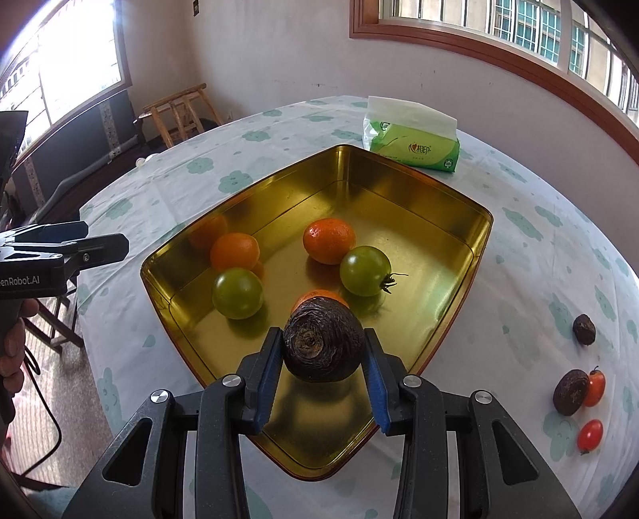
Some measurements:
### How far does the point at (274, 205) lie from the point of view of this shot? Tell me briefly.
The camera is 8.9 inches from the point at (274, 205).

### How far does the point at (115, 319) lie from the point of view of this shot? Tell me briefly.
The camera is 6.6 inches from the point at (115, 319).

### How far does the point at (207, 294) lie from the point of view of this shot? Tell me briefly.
The camera is 7.3 inches from the point at (207, 294).

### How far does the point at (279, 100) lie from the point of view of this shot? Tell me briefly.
The camera is 46.4 inches from the point at (279, 100).

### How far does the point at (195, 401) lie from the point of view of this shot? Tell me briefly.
The camera is 2.7 inches from the point at (195, 401).

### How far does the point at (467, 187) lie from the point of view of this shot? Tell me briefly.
The camera is 11.3 inches from the point at (467, 187).

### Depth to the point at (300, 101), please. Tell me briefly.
About 42.0 inches from the camera.

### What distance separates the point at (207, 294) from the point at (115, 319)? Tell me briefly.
Looks like 4.1 inches.

